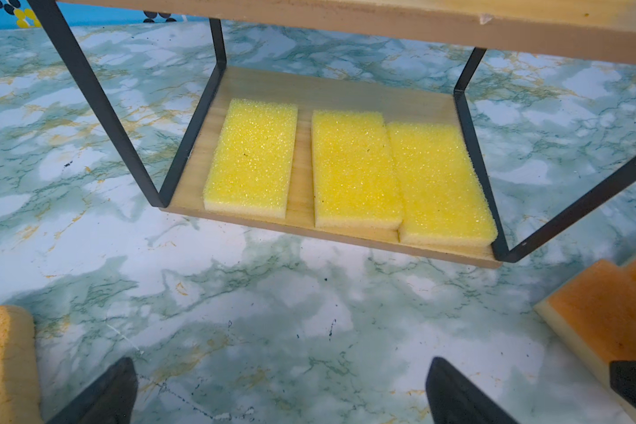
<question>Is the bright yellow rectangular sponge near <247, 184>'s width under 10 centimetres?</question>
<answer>yes</answer>
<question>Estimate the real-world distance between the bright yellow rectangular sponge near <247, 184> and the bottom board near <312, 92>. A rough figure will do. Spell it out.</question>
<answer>sixteen centimetres</answer>
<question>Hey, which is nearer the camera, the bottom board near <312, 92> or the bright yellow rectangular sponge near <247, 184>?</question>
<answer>the bright yellow rectangular sponge</answer>
